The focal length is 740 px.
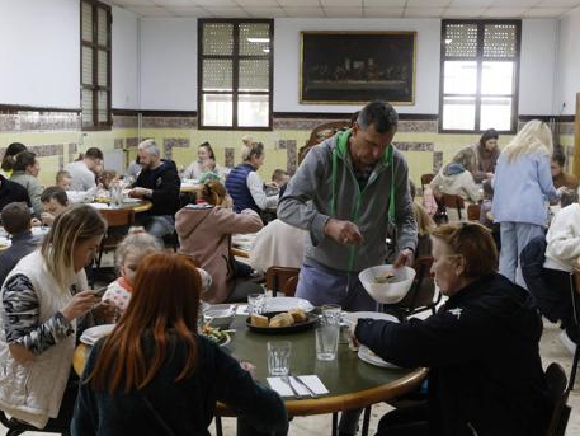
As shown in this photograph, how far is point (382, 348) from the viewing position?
2.47 metres

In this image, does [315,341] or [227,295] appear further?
[227,295]

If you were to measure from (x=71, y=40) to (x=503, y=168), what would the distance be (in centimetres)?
696

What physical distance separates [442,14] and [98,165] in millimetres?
6789

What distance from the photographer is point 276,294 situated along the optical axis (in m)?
4.60

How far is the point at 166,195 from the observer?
784cm

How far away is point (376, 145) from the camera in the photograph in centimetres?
330

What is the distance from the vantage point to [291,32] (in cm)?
1345

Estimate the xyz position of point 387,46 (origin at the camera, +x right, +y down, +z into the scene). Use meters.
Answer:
(1.77, -3.11, 13.30)

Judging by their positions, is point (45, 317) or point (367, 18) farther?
point (367, 18)

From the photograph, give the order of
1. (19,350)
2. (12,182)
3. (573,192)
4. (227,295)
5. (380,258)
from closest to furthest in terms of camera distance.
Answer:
(19,350)
(380,258)
(227,295)
(12,182)
(573,192)

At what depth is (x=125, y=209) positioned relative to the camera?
23.1 ft

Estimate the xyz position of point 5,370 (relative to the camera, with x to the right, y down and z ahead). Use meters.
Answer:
(-1.06, 0.57, 2.76)

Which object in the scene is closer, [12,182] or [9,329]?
[9,329]

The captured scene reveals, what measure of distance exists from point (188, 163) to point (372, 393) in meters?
11.9

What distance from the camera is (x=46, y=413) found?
279 cm

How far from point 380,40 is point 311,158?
1040cm

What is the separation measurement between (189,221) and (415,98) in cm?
920

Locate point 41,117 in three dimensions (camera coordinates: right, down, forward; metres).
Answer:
(-3.27, -1.32, 9.74)

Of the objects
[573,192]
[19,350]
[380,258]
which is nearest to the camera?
[19,350]

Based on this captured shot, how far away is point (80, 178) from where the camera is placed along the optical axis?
8816 millimetres

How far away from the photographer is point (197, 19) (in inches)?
537

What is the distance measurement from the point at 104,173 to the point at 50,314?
6557 millimetres
